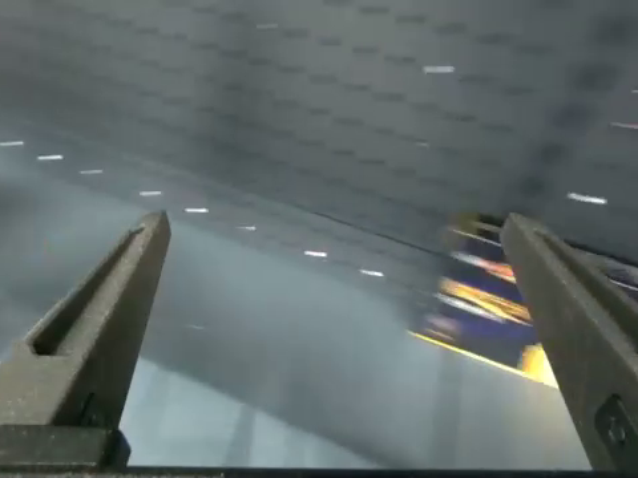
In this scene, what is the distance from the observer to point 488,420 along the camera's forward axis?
329 mm

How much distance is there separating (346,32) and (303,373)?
252mm

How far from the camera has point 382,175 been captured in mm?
343

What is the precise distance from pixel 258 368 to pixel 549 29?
0.304m

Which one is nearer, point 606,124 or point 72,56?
point 606,124

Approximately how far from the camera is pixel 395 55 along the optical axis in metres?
0.306

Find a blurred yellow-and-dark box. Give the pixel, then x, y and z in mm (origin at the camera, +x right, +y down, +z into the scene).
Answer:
(484, 312), at (119, 53, 316)

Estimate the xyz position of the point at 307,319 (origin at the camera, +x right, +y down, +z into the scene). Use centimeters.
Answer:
(-1.0, 6.9, 37.1)

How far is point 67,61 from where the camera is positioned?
1.200ft

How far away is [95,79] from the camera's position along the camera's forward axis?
1.207 ft

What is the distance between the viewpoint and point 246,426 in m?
0.287

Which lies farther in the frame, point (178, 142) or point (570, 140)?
point (178, 142)

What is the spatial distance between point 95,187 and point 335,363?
0.979ft

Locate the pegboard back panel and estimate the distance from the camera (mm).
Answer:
(282, 92), 329 mm

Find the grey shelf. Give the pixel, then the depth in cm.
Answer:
(257,352), 33.4 cm

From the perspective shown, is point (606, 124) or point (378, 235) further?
point (378, 235)

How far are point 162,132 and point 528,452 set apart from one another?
1.264ft

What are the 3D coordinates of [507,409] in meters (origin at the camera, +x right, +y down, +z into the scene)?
(0.146, 0.133, 0.339)

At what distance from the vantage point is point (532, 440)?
1.061ft

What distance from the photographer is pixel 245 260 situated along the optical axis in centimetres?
40.6
